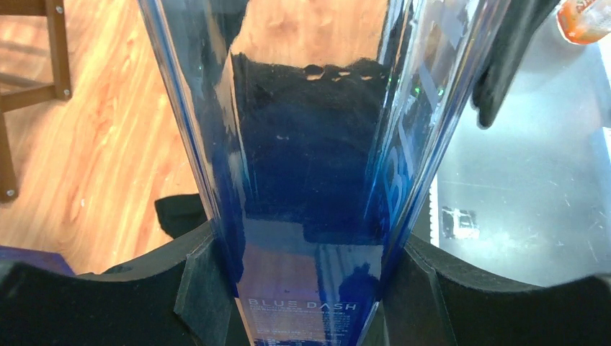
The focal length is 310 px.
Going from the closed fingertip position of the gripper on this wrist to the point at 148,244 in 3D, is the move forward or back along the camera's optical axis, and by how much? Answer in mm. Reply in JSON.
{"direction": "forward", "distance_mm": 247}

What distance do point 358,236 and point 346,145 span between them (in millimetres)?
32

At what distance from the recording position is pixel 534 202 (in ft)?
1.649

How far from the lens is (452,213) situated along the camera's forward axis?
47.2 cm

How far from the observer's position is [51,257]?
358 mm

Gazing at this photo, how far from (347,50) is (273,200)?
0.043 metres

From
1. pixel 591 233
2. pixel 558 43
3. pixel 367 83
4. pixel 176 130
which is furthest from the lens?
pixel 558 43

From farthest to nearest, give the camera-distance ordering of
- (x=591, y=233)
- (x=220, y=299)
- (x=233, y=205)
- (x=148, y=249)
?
(x=591, y=233)
(x=148, y=249)
(x=220, y=299)
(x=233, y=205)

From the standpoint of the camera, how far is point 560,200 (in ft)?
1.680

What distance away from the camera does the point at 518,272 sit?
457 millimetres

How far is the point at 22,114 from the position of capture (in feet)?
1.389

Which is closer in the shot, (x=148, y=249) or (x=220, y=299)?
(x=220, y=299)

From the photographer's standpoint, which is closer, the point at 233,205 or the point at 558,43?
the point at 233,205

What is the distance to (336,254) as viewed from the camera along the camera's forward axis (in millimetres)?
98

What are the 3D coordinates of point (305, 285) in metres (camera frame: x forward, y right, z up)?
(0.109, -0.002, -0.038)

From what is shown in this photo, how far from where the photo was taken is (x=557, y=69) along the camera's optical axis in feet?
2.010

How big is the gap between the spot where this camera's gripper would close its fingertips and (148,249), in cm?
32.9

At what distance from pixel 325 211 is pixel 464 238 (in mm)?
445

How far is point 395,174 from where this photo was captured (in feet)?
0.255

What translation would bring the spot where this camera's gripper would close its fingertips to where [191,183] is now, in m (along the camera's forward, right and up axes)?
(0.280, -0.165, 0.009)

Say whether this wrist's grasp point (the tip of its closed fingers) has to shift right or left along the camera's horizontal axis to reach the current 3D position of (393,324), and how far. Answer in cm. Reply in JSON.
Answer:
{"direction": "right", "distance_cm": 3.0}

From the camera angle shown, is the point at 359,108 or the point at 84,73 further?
the point at 84,73

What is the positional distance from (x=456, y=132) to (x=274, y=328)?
49.0cm

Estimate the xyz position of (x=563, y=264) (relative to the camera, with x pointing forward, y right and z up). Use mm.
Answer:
(474, 389, -136)

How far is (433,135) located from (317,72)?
0.099 feet

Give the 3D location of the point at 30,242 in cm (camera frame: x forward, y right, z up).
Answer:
(37.7, -34.4, -8.1)
